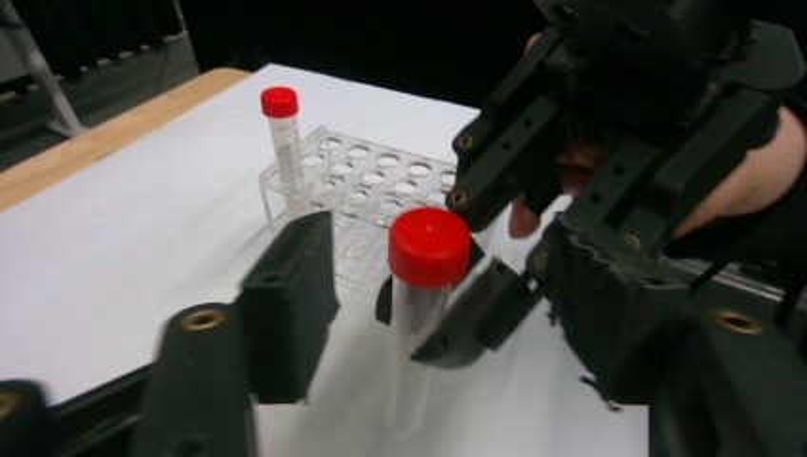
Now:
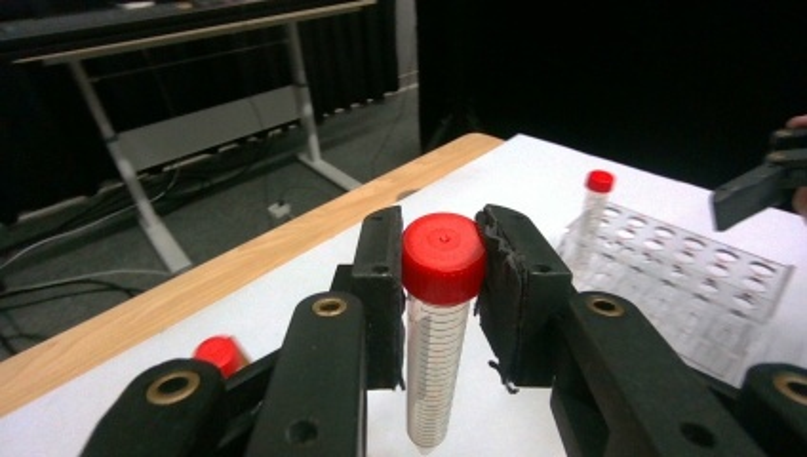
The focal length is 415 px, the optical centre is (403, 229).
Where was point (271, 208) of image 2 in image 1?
hidden
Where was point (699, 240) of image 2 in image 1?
[426, 164]
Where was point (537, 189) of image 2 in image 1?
hidden
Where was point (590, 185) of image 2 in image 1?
[267, 109]
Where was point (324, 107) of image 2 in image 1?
[78, 59]
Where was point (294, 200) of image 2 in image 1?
hidden
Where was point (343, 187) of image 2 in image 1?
hidden
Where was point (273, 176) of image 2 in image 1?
[11, 155]
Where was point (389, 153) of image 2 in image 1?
hidden
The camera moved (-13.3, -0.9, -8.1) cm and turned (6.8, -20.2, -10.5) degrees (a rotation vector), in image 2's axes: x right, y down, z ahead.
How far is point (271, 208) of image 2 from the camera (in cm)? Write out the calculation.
Match in image 1: hidden, so can't triangulate
Estimated depth ≈ 169.4 cm
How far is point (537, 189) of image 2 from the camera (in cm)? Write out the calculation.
Match in image 1: hidden, so can't triangulate
Estimated depth ≈ 56.6 cm
